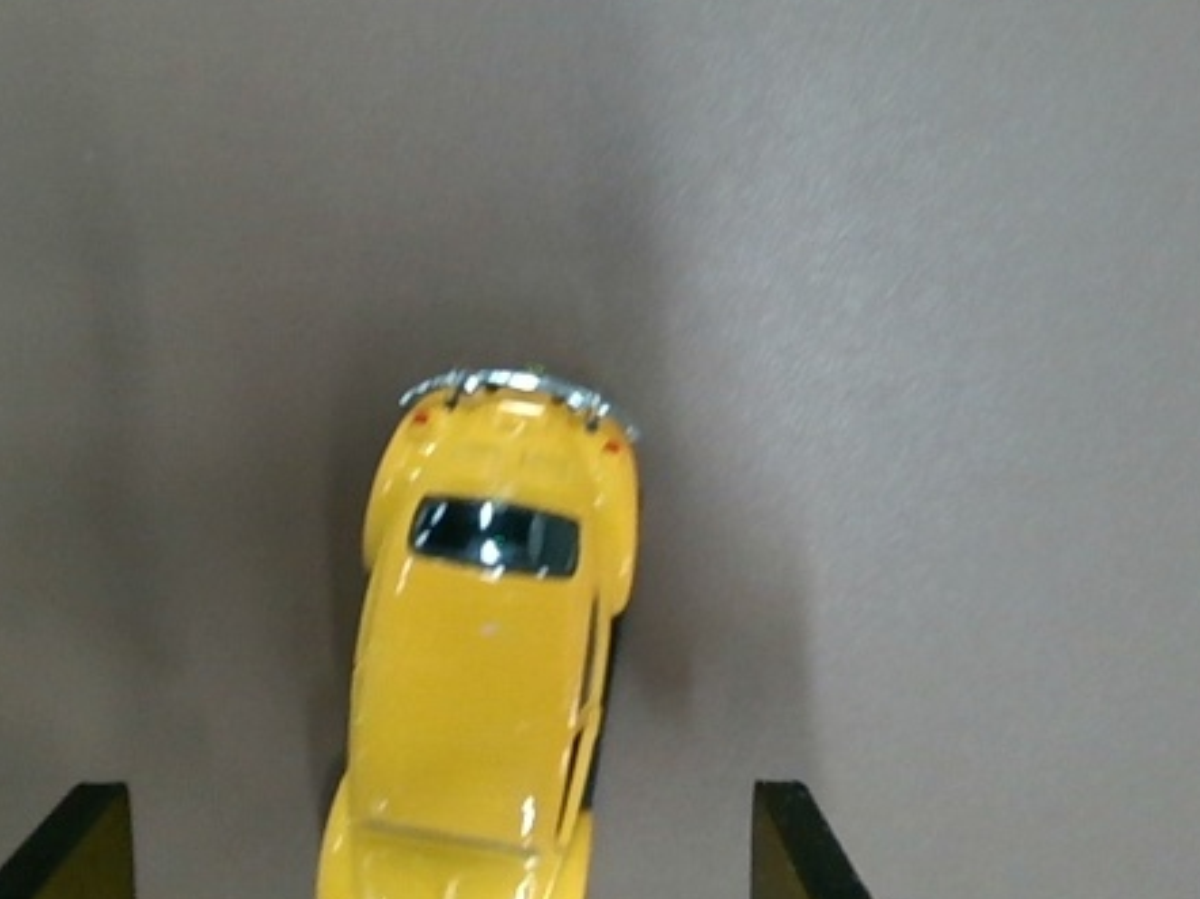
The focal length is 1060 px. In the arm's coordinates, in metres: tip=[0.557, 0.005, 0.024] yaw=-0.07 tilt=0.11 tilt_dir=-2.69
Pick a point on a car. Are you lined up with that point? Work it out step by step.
Car: pixel (484, 683)
Going straight down, the gripper lands at: (444, 803)
Error right in the picture ≈ 0.007 m
Error up in the picture ≈ 0.024 m
Picture right, in the arm's axes = (cos(yaw), sin(yaw)) = (cos(-0.07), sin(-0.07)) = (0.998, -0.070)
Picture up, in the arm's axes = (-sin(yaw), cos(yaw)) = (0.070, 0.998)
Move = error right * picture right + error up * picture up = 0.007 * (0.998, -0.070) + 0.024 * (0.070, 0.998) = (0.009, 0.023) m
Goal = tip + move = (0.557, 0.005) + (0.009, 0.023) = (0.566, 0.028) m
Distance to move = sqrt(0.009^2 + 0.023^2) = 0.025 m
Lined up (within 0.02 m)? 0.025 >= 0.02, so no
